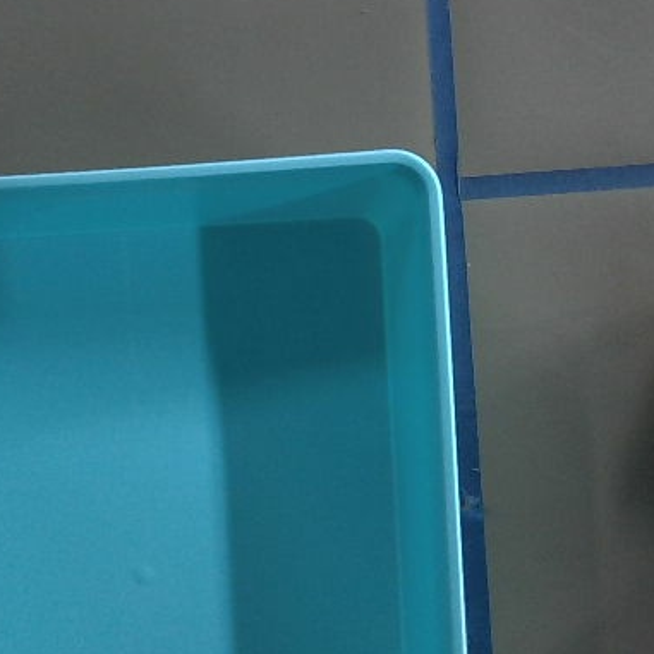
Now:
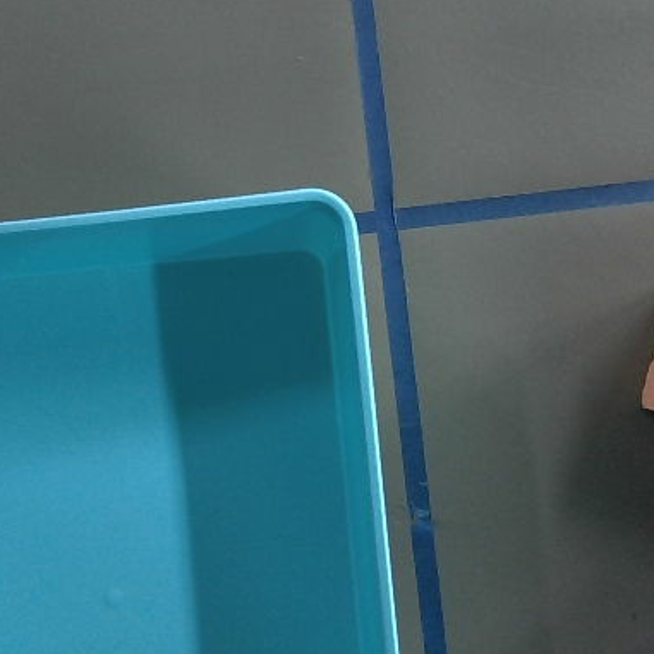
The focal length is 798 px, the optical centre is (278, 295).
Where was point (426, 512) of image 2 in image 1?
[477, 499]
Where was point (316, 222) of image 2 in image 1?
[388, 187]
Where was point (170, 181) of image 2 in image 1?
[219, 137]
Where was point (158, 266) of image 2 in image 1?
[204, 229]
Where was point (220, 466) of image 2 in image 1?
[261, 442]
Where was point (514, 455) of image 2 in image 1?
[572, 444]
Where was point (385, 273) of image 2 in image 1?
[445, 246]
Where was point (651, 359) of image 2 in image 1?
out of view
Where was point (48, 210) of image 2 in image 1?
[87, 163]
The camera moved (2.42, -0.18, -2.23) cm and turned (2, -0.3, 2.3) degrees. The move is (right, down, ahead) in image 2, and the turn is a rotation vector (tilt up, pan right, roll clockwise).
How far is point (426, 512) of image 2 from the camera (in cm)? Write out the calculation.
In image 1: (477, 499)
Lens distortion: small
With the camera's turn undone = (477, 499) rotated by (-2, 0.3, -2.3) degrees = (492, 521)
Shift in x = 492 - 426 = 66 px
Pixels from centre = 492 - 278 = 214 px
Depth = (focal length · move right - pixels from centre · move ahead) / shift = (798 · 2.42 - 214 · (-2.23)) / 66 = (1931.16 - (-477.22)) / 66 = 2408.38 / 66 = 36.5 cm
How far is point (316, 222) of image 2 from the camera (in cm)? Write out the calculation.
In image 1: (388, 187)
Lens distortion: small
With the camera's turn undone = (388, 187) rotated by (-2, 0.3, -2.3) degrees = (388, 211)
Shift in x = 388 - 316 = 72 px
Pixels from centre = 388 - 278 = 110 px
Depth = (focal length · move right - pixels from centre · move ahead) / shift = (798 · 2.42 - 110 · (-2.23)) / 72 = (1931.16 - (-245.3)) / 72 = 2176.46 / 72 = 30.2 cm
